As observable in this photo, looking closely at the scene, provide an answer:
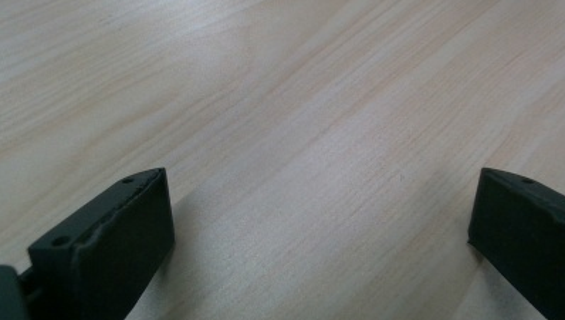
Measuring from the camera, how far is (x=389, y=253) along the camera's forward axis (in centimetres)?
9.8

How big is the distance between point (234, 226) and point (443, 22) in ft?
0.440

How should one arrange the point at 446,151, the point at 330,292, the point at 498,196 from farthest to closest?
1. the point at 446,151
2. the point at 330,292
3. the point at 498,196

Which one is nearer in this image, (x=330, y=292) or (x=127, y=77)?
(x=330, y=292)

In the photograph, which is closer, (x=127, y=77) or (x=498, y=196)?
(x=498, y=196)

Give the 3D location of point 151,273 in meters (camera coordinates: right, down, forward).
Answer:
(-0.033, 0.028, 0.077)

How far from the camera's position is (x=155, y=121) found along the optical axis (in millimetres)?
122

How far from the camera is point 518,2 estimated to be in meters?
0.149

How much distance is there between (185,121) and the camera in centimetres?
12.2

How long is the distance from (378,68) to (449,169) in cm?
5.2

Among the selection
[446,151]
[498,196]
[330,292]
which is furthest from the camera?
[446,151]

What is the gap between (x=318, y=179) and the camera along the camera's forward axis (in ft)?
0.361

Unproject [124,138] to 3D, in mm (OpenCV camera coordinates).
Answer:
(-60, -8, 119)

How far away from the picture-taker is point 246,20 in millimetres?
146

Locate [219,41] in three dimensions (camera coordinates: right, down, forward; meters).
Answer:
(-0.029, -0.054, 0.140)

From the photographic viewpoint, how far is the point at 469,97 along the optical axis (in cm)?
12.5

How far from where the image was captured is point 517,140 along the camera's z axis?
11.6 centimetres

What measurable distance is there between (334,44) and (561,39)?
0.346 feet

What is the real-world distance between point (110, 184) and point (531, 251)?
123 millimetres

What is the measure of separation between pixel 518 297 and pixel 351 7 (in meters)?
0.135

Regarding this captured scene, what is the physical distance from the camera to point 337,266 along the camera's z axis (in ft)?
0.319

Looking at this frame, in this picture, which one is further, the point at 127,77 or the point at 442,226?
the point at 127,77

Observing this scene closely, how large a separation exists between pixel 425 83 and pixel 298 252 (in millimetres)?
88
